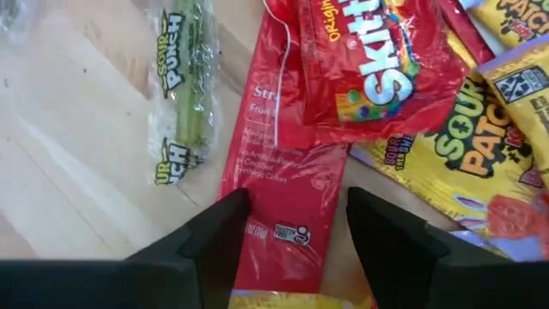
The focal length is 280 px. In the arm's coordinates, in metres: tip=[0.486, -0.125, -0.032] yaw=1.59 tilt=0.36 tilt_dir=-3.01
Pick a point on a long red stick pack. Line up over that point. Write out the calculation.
Long red stick pack: pixel (283, 206)
Spot straight below the gripper: (301, 201)
Gap right in the picture ≈ -0.007 m
Gap up in the picture ≈ -0.001 m
Picture right, in the arm's axes = (cos(yaw), sin(yaw)) = (cos(1.59), sin(1.59)) = (-0.019, 1.000)
Picture up, in the arm's axes = (-sin(yaw), cos(yaw)) = (-1.000, -0.019)
Move = gap right × picture right + gap up × picture up = -0.007 × (-0.019, 1.000) + (-0.001) × (-1.000, -0.019) = (0.001, -0.007) m
New position = tip + move = (0.486, -0.125) + (0.001, -0.007) = (0.487, -0.132) m
Distance to move = √(0.001² + (-0.007)²) = 0.007 m
Lined up before moving (within 0.02 m)? 0.007 < 0.02, so yes
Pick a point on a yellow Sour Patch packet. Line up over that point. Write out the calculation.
Yellow Sour Patch packet: pixel (480, 163)
Spot straight below the gripper: (301, 201)
Gap right in the picture ≈ 0.058 m
Gap up in the picture ≈ 0.015 m
Picture right, in the arm's axes = (cos(yaw), sin(yaw)) = (cos(1.59), sin(1.59)) = (-0.019, 1.000)
Picture up, in the arm's axes = (-sin(yaw), cos(yaw)) = (-1.000, -0.019)
Move = gap right × picture right + gap up × picture up = 0.058 × (-0.019, 1.000) + 0.015 × (-1.000, -0.019) = (-0.016, 0.058) m
New position = tip + move = (0.486, -0.125) + (-0.016, 0.058) = (0.470, -0.067) m
Distance to move = √((-0.016)² + 0.058²) = 0.060 m
Lined up before moving (within 0.02 m)? 0.060 ≥ 0.02, so no
